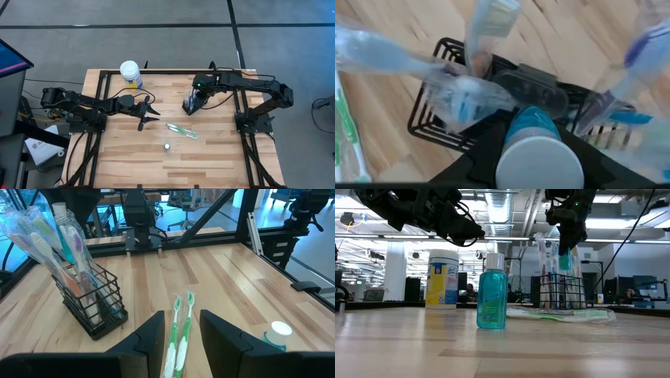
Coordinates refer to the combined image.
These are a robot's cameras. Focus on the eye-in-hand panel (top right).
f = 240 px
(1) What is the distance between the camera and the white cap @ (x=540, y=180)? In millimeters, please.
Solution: 65
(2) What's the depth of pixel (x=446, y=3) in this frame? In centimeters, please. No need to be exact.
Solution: 28
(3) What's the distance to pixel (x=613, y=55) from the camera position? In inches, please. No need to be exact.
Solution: 11
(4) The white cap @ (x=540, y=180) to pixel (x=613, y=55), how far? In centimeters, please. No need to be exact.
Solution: 25
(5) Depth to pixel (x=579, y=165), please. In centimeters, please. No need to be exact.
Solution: 7
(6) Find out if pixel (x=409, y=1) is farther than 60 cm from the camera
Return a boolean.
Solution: False
